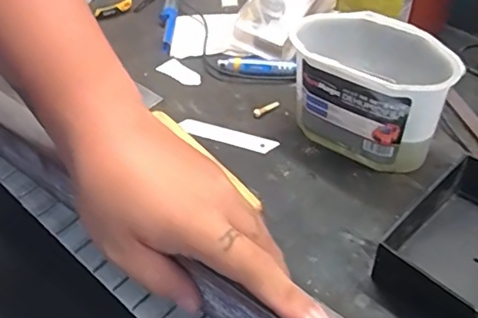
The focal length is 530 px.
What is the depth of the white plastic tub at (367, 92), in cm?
47.2
